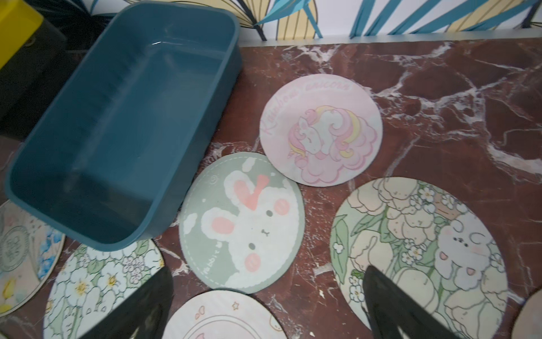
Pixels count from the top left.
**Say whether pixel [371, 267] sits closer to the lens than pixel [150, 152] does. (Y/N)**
Y

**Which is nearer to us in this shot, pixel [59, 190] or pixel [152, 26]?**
pixel [59, 190]

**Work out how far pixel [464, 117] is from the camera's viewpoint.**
10.5 inches

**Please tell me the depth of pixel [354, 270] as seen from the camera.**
9.0 inches

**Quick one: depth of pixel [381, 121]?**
11.0 inches

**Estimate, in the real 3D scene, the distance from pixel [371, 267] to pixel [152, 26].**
19.0 inches

